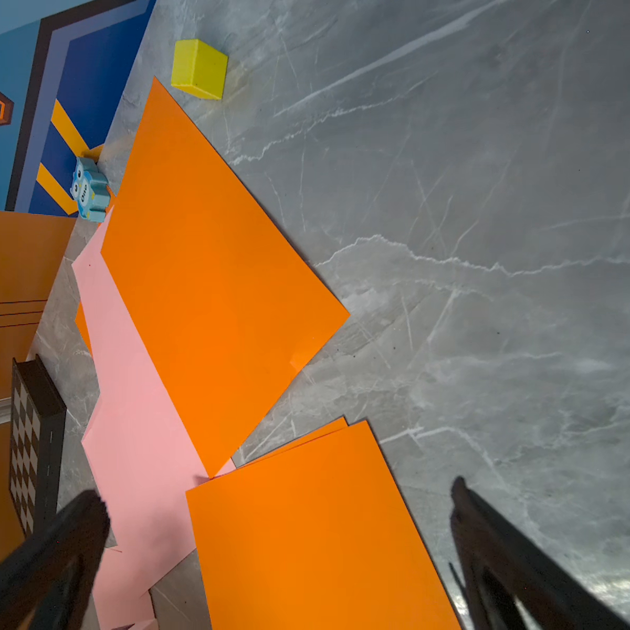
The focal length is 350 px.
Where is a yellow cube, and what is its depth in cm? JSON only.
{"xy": [201, 62], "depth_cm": 26.0}
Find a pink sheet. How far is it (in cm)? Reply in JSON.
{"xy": [138, 447], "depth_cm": 42.2}
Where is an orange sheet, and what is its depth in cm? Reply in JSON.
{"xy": [236, 313], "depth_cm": 29.0}
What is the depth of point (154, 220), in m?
0.364
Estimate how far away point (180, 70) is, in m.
0.267
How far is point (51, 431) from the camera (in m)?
0.580
